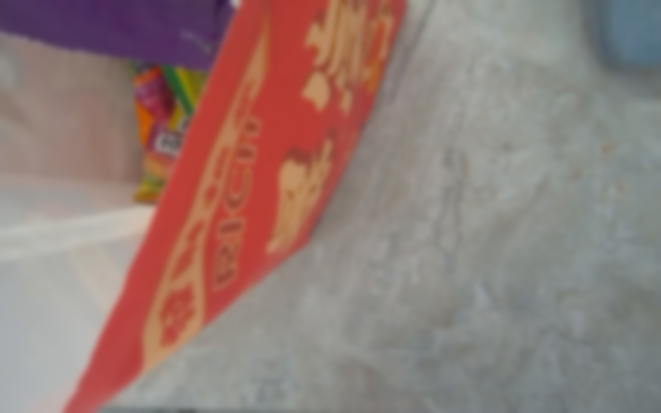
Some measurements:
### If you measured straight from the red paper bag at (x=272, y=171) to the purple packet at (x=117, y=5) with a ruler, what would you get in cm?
A string stretched from the red paper bag at (x=272, y=171) to the purple packet at (x=117, y=5) would measure 8.2cm.

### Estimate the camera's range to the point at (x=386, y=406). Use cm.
The distance from the camera to the point at (x=386, y=406) is 36.6cm.

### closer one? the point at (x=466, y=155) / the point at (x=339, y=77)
Out of the point at (x=466, y=155) and the point at (x=339, y=77), closest to the camera is the point at (x=339, y=77).

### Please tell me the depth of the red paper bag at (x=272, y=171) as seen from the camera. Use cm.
The camera is separated from the red paper bag at (x=272, y=171) by 11.3cm.

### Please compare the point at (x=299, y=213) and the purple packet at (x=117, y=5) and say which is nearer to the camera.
Weighing the point at (x=299, y=213) against the purple packet at (x=117, y=5) for camera distance, the nearer is the purple packet at (x=117, y=5).

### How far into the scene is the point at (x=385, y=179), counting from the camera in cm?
The estimated depth of the point at (x=385, y=179) from the camera is 32.5cm.

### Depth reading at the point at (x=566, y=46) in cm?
The camera sees the point at (x=566, y=46) at a depth of 29.0cm.

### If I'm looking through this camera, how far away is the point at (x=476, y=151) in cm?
The point at (x=476, y=151) appears at a camera distance of 31.2cm.

